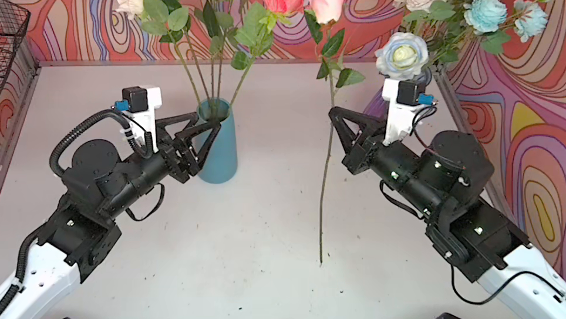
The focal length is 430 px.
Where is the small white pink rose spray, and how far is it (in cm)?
(153, 0), 75.2 cm
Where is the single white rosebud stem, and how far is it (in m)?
(169, 14), 0.761 m
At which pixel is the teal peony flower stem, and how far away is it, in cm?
(487, 15), 79.6 cm
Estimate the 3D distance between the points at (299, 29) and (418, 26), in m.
0.386
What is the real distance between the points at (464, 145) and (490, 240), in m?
0.117
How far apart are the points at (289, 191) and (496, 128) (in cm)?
54.0
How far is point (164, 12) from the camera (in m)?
0.758
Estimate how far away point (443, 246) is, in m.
0.526
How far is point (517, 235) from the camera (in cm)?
51.0
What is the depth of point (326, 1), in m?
0.590
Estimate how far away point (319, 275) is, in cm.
86.7
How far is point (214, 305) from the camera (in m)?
0.825
